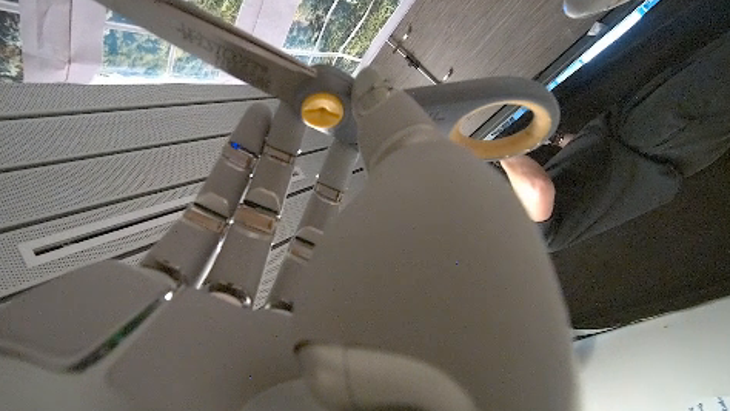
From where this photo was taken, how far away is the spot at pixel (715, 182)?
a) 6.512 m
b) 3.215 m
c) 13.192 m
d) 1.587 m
d

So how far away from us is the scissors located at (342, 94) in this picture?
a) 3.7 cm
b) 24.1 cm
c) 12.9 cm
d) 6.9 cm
c

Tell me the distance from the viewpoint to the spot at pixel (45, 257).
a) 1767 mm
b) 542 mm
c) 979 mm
c

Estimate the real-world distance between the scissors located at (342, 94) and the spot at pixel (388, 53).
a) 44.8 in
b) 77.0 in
b

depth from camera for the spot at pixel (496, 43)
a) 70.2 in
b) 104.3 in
a

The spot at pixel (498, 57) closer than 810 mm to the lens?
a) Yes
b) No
b

